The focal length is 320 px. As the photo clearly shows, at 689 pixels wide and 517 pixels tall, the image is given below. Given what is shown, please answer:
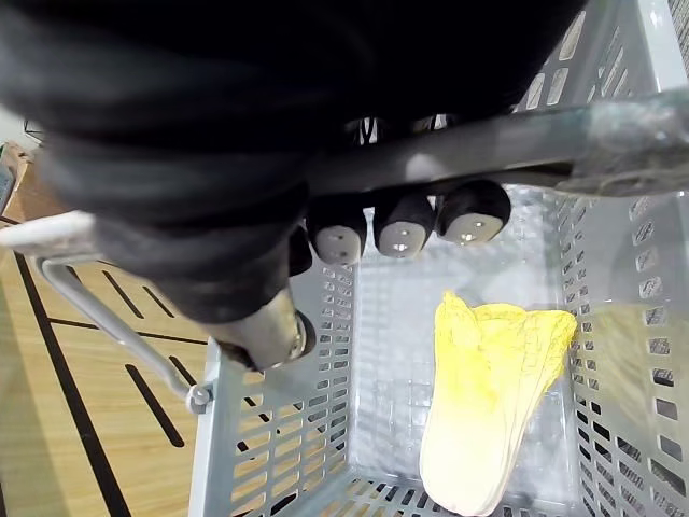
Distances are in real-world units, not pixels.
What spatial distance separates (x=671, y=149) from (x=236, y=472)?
0.252m

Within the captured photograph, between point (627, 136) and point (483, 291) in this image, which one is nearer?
point (627, 136)

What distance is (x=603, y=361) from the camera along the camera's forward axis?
0.203 metres

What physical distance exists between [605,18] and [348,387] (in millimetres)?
336

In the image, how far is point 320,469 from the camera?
0.296m

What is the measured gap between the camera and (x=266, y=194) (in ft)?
0.203

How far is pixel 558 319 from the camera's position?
0.239 meters

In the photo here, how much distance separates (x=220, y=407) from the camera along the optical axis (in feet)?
0.666

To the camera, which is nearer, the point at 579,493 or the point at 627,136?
the point at 627,136

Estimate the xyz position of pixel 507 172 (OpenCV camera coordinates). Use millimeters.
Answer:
(39, -22, 73)

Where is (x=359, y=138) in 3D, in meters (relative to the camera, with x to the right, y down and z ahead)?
(0.005, -0.031, 0.076)

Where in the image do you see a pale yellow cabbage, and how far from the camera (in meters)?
(491, 400), 0.238 meters

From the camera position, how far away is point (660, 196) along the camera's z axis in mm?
117

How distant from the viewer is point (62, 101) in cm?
4.7

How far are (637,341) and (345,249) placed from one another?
0.526 feet

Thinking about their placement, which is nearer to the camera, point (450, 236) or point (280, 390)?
point (450, 236)

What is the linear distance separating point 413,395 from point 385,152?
30.0 centimetres

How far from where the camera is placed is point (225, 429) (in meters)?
0.206
